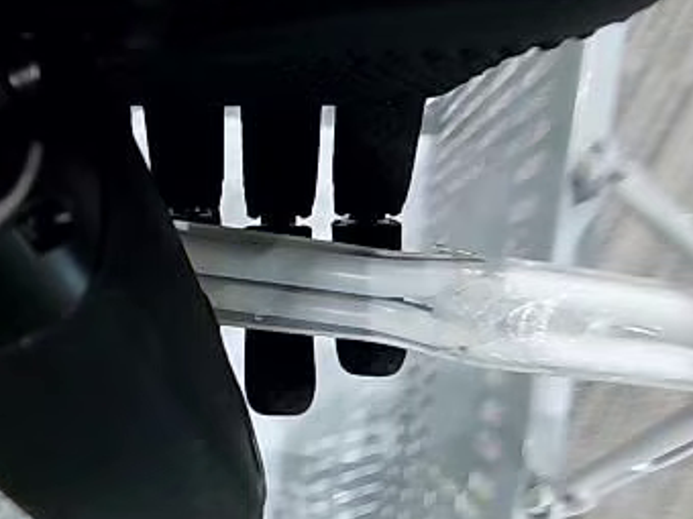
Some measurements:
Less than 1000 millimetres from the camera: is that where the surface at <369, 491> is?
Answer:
Yes
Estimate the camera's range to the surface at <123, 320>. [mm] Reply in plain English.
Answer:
Measured from the camera, the surface at <123, 320> is 57 millimetres away.
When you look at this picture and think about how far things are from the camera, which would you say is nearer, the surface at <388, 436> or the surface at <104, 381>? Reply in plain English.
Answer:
Looking at the surface at <388, 436> and the surface at <104, 381>, what sits nearer the lens is the surface at <104, 381>.
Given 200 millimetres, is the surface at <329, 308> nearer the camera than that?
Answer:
Yes
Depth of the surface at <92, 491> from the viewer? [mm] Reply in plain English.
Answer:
The surface at <92, 491> sits 66 millimetres from the camera.
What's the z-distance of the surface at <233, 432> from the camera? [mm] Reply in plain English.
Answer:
The surface at <233, 432> appears at a camera distance of 79 millimetres.
